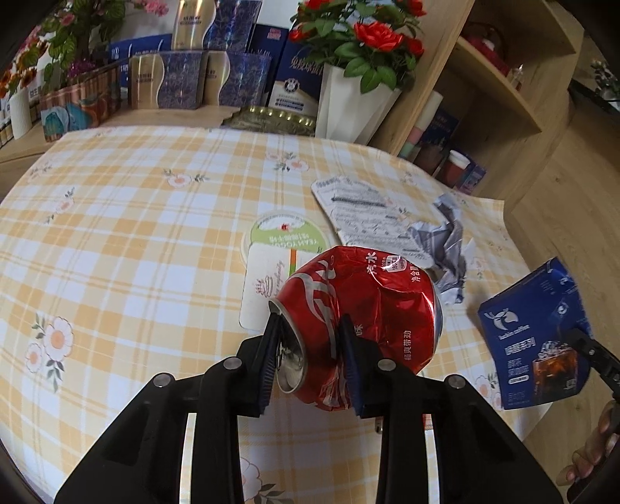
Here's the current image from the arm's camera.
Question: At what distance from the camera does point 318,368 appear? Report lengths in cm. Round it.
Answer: about 10 centimetres

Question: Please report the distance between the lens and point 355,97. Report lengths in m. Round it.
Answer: about 0.38 metres

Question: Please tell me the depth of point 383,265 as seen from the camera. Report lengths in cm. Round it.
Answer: about 13 centimetres

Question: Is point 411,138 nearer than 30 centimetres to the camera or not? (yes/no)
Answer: no

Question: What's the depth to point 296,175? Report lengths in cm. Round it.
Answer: about 33 centimetres

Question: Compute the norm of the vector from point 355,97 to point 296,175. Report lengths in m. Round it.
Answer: about 0.23 metres

